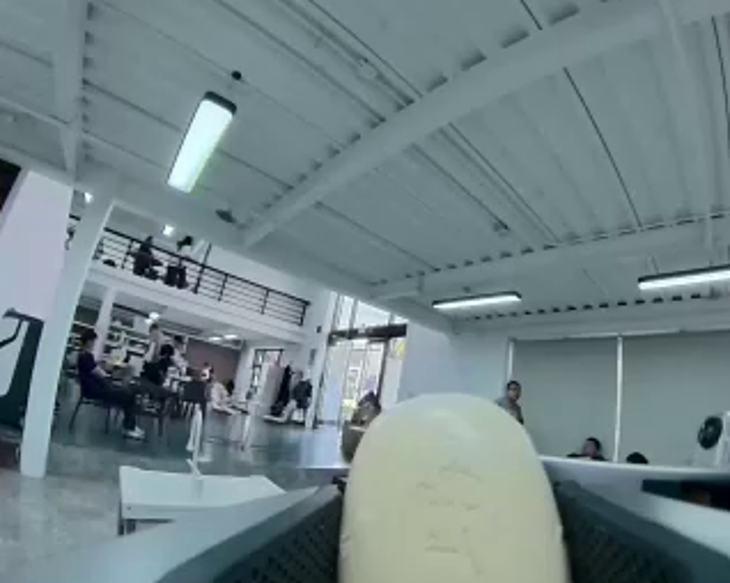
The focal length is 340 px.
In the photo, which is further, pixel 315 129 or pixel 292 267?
pixel 292 267

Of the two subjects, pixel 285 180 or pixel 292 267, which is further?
pixel 292 267

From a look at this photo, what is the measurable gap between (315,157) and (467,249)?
1691 millimetres

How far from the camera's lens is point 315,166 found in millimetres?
2624

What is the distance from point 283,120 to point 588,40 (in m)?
1.806

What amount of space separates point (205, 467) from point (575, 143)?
4637mm

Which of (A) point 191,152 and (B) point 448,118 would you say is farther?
(A) point 191,152

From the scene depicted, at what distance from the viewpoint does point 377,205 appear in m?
2.979

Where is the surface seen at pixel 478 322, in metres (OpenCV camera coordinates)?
(1.754, 0.474, 5.170)

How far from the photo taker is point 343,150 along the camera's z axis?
2378 millimetres

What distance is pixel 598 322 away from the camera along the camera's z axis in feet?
12.823

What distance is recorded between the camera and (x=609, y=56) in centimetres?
118.6

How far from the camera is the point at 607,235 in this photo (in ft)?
8.062

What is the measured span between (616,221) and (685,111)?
3.794 ft

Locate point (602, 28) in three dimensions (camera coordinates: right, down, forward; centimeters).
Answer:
(85.2, -106.3, 98.2)

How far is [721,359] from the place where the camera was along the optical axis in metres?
2.719

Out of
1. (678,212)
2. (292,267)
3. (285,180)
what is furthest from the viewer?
(292,267)

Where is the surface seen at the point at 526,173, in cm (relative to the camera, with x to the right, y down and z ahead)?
(105.3, -82.1, 211.6)

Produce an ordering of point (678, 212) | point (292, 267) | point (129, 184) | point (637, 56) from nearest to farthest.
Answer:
point (637, 56) < point (678, 212) < point (129, 184) < point (292, 267)

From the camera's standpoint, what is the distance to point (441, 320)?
5130 mm

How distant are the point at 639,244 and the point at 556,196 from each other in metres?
0.857

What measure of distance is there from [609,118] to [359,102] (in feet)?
4.613

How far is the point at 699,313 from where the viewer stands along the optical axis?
2963 mm
